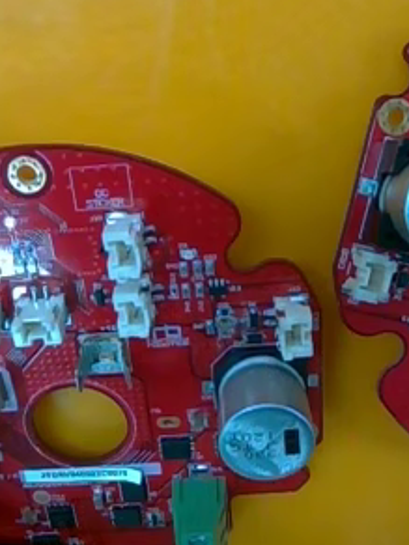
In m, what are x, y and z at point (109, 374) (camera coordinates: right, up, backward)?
(-0.017, -0.018, -0.133)

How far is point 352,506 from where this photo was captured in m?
0.151

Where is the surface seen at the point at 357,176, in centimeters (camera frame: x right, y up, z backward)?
(2.6, 1.6, -12.3)

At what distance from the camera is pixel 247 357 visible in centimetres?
12.9

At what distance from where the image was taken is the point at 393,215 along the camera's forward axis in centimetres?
11.4

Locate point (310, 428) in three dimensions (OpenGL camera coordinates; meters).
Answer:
(0.017, -0.025, -0.118)

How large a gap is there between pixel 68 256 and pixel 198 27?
44 millimetres

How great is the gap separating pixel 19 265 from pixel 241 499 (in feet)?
0.221

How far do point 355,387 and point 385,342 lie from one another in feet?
0.036

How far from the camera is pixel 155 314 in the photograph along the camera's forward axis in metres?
0.127

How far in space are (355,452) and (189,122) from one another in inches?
2.88

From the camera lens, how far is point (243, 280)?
12.4 centimetres

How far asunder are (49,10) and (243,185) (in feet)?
0.143

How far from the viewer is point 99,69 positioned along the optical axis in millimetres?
125

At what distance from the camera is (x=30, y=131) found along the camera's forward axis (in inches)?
5.06

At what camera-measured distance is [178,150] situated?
0.424 ft

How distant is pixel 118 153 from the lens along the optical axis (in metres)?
0.115

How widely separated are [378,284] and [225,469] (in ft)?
0.164
